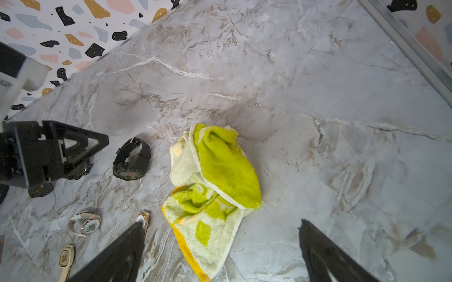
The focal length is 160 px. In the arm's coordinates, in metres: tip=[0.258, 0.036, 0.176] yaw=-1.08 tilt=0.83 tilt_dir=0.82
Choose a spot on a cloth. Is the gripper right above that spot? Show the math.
Cloth: at (215, 195)
Going straight down, the gripper lands at: (257, 210)
Gap right in the picture ~ -0.061 m
Gap up in the picture ~ 0.018 m
Picture right, in the arm's axes = (cos(yaw), sin(yaw)) = (cos(-1.08), sin(-1.08)) = (0.471, -0.882)
Picture up, in the arm's axes = (-sin(yaw), cos(yaw)) = (0.882, 0.471)
Move = gap right * picture right + gap up * picture up = -0.061 * (0.471, -0.882) + 0.018 * (0.882, 0.471) = (-0.013, 0.062) m
New position = tip + move = (0.258, 0.036) + (-0.013, 0.062) = (0.245, 0.098) m
Length of the move = sqrt((-0.013)**2 + 0.062**2) = 0.063 m
Lined up (within 0.02 m)? 0.063 >= 0.02, so no
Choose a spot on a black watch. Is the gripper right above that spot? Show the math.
Black watch: at (129, 171)
Going straight down, the gripper lands at: (257, 210)
Gap right in the picture ~ -0.233 m
Gap up in the picture ~ 0.056 m
Picture right, in the arm's axes = (cos(yaw), sin(yaw)) = (cos(-1.08), sin(-1.08)) = (0.471, -0.882)
Picture up, in the arm's axes = (-sin(yaw), cos(yaw)) = (0.882, 0.471)
Move = gap right * picture right + gap up * picture up = -0.233 * (0.471, -0.882) + 0.056 * (0.882, 0.471) = (-0.060, 0.232) m
New position = tip + move = (0.258, 0.036) + (-0.060, 0.232) = (0.198, 0.268) m
Length of the move = sqrt((-0.060)**2 + 0.232**2) = 0.240 m
Lined up (within 0.02 m)? 0.240 >= 0.02, so no
